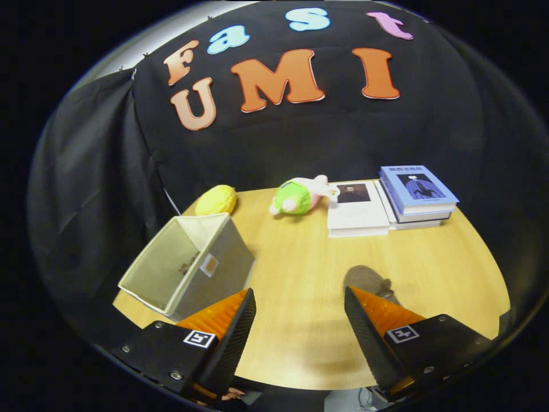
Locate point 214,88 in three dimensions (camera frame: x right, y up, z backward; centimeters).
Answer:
(-30.7, 63.2, -68.8)

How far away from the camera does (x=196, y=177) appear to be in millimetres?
1036

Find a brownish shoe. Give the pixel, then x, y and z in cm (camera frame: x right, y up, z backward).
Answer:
(369, 282), at (15.6, -14.8, -26.1)

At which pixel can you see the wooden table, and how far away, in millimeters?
(305, 258), 436 millimeters

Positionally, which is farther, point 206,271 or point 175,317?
point 206,271

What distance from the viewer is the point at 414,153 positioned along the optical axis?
61.5 cm

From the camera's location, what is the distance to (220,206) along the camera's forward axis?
0.676 m

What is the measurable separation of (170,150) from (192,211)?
48.0cm

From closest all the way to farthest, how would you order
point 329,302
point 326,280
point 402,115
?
point 329,302 → point 326,280 → point 402,115

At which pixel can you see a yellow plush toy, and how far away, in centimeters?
(216, 200), 67.6 centimeters

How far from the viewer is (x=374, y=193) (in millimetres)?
527

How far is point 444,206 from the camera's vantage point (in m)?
0.317

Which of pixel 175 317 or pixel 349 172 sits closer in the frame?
pixel 175 317

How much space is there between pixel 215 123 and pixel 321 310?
0.937 metres

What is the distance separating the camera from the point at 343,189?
601mm

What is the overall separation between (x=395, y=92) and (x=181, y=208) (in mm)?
1408

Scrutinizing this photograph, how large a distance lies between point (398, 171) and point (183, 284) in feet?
2.108

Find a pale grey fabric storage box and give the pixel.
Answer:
[186, 265]

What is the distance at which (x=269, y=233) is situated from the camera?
0.556 meters

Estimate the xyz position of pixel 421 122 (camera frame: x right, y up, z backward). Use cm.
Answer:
(58.9, 41.5, -52.4)

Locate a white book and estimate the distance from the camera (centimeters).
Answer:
[357, 209], 48.3 centimeters

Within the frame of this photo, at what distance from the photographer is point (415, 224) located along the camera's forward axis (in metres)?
0.384
